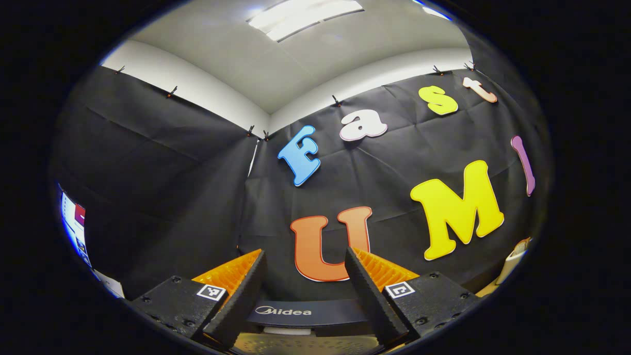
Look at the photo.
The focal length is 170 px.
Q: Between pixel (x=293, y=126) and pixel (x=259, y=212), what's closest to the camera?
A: Pixel (x=259, y=212).
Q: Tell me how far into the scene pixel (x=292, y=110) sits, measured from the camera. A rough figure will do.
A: 1.27 m.
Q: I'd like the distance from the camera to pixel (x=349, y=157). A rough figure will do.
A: 0.68 m.
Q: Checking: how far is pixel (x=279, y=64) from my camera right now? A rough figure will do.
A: 1.03 m.
